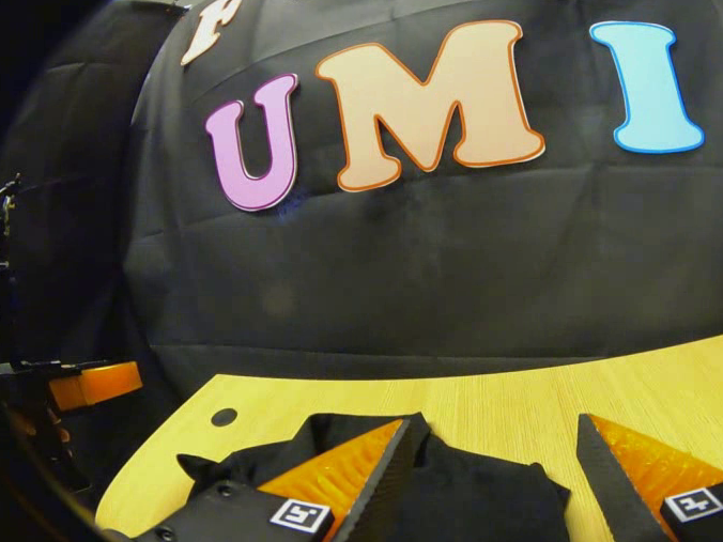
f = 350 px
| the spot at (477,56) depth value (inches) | 18.1 |
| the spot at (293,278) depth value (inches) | 28.5 |
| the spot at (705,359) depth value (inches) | 11.5 |
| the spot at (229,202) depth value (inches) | 29.6 |
